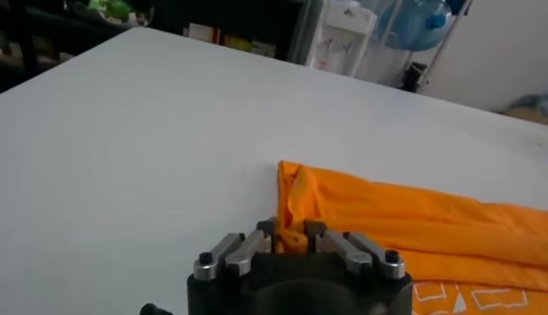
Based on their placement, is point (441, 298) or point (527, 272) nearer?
point (441, 298)

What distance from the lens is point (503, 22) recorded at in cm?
175.3

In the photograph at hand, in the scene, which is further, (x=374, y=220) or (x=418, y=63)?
(x=418, y=63)

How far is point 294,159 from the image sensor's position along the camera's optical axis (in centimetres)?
32.1

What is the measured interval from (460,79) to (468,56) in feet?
0.50

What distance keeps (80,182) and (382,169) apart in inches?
12.43

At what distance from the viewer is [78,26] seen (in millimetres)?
1416

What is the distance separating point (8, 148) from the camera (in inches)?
9.14

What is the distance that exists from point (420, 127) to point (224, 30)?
59.99 inches

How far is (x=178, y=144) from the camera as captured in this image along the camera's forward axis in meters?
0.29

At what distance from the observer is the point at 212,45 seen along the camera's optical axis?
589 mm

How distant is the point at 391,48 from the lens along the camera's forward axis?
71.59 inches

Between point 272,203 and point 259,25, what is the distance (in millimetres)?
1682

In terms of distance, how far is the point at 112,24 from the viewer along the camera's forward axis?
146.8cm

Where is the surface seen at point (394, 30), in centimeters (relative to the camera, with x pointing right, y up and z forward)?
(63.9, 70.0, 149.3)

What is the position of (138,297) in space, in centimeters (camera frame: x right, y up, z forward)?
(-8.0, -8.0, 16.5)

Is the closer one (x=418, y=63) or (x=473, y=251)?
(x=473, y=251)
